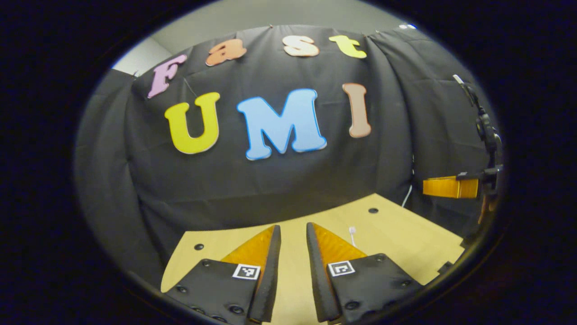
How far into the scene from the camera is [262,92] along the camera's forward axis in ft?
1.962

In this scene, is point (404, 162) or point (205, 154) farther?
point (404, 162)

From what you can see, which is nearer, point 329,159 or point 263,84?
point 263,84

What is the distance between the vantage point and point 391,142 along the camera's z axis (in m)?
0.690

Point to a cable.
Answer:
[407,196]

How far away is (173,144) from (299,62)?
837 mm

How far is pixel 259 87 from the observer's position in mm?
590

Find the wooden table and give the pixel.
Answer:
[405, 239]

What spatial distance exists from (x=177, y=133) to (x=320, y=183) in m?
0.819

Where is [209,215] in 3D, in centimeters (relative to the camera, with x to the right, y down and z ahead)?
(-43.2, 32.2, 64.6)

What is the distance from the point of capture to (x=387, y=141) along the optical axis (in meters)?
0.691

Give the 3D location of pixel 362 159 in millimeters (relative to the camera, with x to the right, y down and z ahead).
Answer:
(443, -33, 771)

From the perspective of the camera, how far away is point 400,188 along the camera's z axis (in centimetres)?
78.2

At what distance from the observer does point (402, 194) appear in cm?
79.2

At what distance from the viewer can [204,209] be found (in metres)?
0.638

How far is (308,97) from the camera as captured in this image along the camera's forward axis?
650mm

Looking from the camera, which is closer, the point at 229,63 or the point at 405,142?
the point at 229,63

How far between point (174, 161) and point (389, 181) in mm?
1279

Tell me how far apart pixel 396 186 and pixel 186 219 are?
1.355 metres
